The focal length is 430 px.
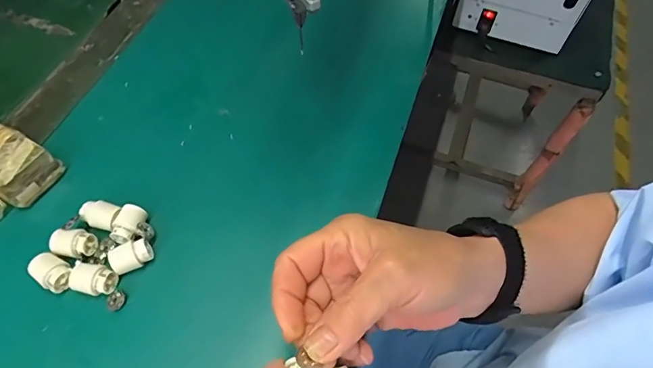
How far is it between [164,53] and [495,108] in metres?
1.14

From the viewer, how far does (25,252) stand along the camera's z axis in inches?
13.43

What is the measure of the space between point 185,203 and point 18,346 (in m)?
0.15

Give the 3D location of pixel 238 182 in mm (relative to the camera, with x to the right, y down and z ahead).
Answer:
(-78, -1, 385)

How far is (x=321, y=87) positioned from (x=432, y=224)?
3.013 ft

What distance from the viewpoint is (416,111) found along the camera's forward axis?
140.9 centimetres

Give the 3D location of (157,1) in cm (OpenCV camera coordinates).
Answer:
(-19.6, -21.1, 50.1)

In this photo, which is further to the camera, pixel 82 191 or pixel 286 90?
pixel 286 90

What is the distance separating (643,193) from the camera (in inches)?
10.21

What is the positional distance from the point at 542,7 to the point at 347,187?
63.2 centimetres

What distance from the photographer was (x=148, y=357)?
300 millimetres

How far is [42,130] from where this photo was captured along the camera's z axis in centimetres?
39.8

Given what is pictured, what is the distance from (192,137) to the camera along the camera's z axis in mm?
398

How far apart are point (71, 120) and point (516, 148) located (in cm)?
125.5

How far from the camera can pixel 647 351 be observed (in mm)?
220

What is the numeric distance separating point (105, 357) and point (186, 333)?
0.05 meters

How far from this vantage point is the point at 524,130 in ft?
4.35

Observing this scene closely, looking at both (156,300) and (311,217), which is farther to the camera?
(311,217)

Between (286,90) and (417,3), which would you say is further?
(417,3)

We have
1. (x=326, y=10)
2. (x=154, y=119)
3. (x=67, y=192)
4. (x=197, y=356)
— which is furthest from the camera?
(x=326, y=10)

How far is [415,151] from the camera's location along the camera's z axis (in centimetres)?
117.7

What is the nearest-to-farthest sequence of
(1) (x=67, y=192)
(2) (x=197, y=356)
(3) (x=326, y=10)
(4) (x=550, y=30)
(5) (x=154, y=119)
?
(2) (x=197, y=356) → (1) (x=67, y=192) → (5) (x=154, y=119) → (3) (x=326, y=10) → (4) (x=550, y=30)

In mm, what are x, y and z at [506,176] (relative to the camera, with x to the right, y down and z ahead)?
(468, -18, 1125)
